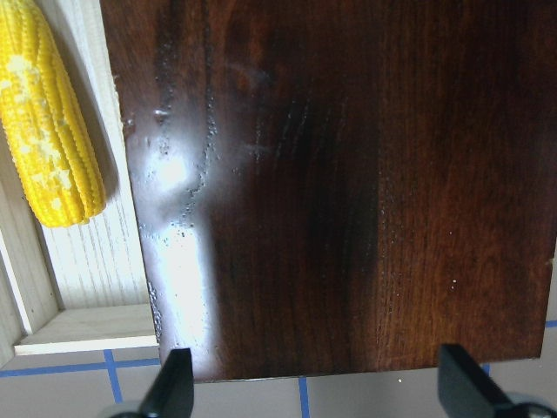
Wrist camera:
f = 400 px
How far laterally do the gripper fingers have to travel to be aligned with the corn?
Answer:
For the corn: 18 centimeters to the left.
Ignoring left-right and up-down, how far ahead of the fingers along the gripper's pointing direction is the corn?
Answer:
14 centimeters or so.
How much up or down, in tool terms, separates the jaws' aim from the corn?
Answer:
It's 9 centimeters up.
